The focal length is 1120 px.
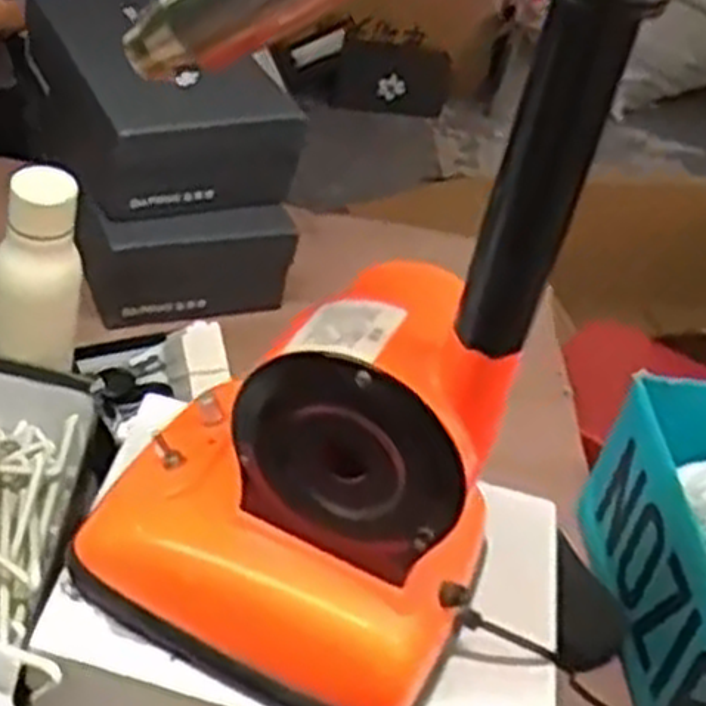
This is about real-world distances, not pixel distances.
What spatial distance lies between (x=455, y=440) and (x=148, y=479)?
204 millimetres

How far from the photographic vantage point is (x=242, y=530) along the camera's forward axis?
2.090 feet

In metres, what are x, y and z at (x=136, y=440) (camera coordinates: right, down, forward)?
(-0.144, 0.058, 0.743)

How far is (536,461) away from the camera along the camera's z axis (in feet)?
3.458

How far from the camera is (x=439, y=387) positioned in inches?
22.47

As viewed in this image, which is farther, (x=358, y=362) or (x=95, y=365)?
(x=95, y=365)

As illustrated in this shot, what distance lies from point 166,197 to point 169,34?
0.480m

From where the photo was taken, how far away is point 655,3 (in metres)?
0.427

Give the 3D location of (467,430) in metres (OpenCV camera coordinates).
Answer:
(0.056, 0.038, 0.581)

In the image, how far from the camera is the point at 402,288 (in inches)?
24.14

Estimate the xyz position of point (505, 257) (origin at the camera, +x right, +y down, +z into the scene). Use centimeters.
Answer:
(6.7, -4.3, 50.9)

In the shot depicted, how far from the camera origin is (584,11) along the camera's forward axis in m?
0.429

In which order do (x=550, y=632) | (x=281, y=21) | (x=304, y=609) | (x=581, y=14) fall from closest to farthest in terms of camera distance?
(x=581, y=14)
(x=281, y=21)
(x=304, y=609)
(x=550, y=632)

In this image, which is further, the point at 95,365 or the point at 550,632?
the point at 95,365

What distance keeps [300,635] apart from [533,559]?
191 mm

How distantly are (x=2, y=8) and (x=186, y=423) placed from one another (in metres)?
0.779

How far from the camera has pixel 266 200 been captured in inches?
42.59

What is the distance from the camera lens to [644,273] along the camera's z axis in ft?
7.846

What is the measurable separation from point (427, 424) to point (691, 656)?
291 mm

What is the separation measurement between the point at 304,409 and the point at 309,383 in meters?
0.019

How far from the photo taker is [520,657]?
0.703 metres

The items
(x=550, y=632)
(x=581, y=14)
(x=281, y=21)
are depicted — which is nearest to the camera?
(x=581, y=14)

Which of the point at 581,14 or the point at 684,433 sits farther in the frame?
the point at 684,433
